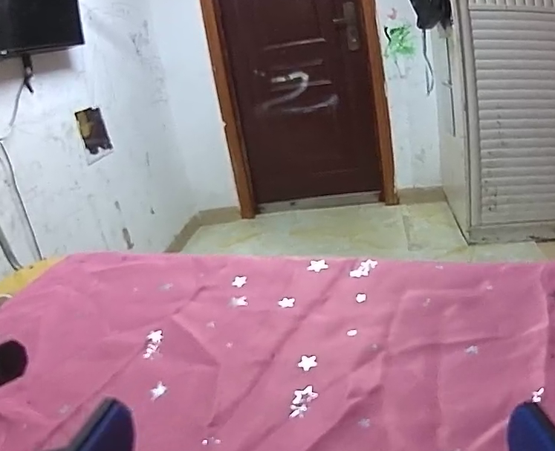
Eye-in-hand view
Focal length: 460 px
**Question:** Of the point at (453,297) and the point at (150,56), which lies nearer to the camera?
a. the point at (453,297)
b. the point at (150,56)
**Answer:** a. the point at (453,297)

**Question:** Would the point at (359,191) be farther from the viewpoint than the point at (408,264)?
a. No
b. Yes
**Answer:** b. Yes

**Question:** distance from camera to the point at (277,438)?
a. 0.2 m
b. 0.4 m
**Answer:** a. 0.2 m

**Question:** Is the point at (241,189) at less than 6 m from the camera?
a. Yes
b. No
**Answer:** a. Yes

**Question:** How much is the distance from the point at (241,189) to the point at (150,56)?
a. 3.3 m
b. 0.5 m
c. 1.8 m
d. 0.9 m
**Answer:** d. 0.9 m

